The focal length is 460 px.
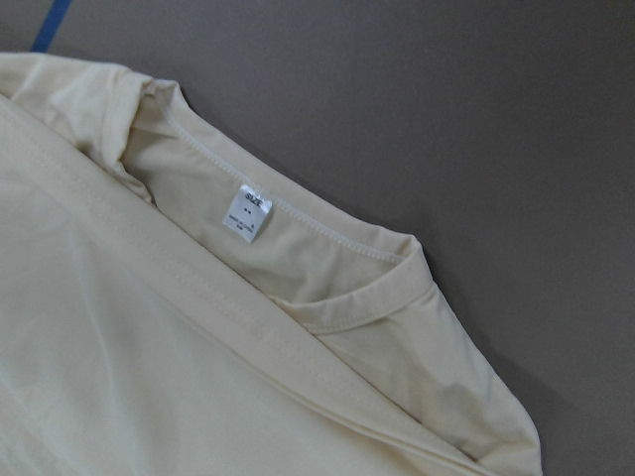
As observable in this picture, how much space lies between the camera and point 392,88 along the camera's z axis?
0.746ft

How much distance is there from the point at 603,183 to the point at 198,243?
0.204 m

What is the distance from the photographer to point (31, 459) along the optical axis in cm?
30.1

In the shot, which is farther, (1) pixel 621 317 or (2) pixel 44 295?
(2) pixel 44 295

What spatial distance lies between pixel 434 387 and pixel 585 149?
5.36 inches

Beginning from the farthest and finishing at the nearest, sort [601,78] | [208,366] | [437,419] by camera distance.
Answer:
1. [208,366]
2. [437,419]
3. [601,78]

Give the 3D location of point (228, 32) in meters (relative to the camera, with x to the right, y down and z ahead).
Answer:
(-0.047, -0.108, 0.241)

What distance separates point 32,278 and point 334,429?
0.206 m

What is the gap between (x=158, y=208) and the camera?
262 mm

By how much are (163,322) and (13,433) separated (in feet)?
0.474

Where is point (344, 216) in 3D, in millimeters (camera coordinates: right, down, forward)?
(13, -10, 237)

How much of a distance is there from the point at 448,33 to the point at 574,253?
0.121m

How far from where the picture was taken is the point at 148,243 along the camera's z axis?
260 mm

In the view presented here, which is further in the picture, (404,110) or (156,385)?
(156,385)

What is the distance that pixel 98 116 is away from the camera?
0.850 feet

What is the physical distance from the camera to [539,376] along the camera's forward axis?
22.8 cm

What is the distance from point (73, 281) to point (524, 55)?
27.6cm

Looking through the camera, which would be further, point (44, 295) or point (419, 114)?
point (44, 295)

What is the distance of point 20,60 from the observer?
0.246 meters

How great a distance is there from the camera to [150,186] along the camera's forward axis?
261 millimetres

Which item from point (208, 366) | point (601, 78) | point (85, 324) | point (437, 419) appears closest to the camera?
point (601, 78)

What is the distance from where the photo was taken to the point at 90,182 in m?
0.266

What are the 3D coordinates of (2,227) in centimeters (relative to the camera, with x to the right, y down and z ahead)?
(-19.2, -0.5, 27.8)
